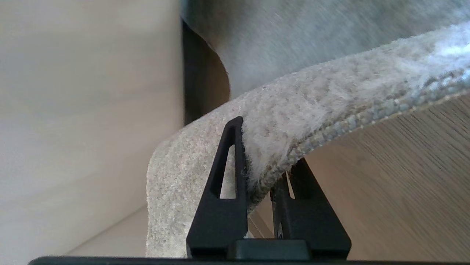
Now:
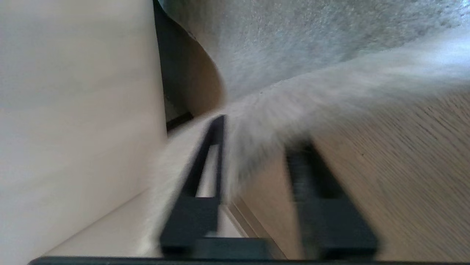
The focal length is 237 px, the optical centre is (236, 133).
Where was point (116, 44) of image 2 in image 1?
[149, 61]
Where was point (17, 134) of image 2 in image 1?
[51, 145]
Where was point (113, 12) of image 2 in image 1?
[149, 31]
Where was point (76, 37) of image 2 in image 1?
[114, 55]
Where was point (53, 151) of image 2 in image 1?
[81, 160]
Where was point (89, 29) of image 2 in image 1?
[126, 47]
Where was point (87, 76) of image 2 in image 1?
[119, 91]
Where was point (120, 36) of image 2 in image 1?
[153, 53]
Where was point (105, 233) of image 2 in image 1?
[122, 241]
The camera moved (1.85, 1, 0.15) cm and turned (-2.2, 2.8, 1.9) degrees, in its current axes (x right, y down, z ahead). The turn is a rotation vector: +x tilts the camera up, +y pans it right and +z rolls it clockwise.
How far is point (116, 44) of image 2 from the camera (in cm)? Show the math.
Match in image 1: (149, 61)
Lens distortion: small
Without the rotation = (149, 61) rotated by (2.2, -2.8, -1.9) degrees = (132, 53)
Parallax in x = 132 - 116 = 16 px
Pixels from centre = 132 - 236 = -104 px
Depth = (focal length * move right - pixels from centre * move ahead) / parallax = (237 * 1.85 - (-104) * 0.15) / 16 = (438.45 - (-15.6)) / 16 = 454.05 / 16 = 28.4 cm
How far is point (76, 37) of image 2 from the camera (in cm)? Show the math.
Match in image 1: (114, 55)
Lens distortion: small
Without the rotation = (114, 55) rotated by (2.2, -2.8, -1.9) degrees = (94, 47)
Parallax in x = 94 - 76 = 18 px
Pixels from centre = 94 - 236 = -142 px
Depth = (focal length * move right - pixels from centre * move ahead) / parallax = (237 * 1.85 - (-142) * 0.15) / 18 = (438.45 - (-21.3)) / 18 = 459.75 / 18 = 25.5 cm
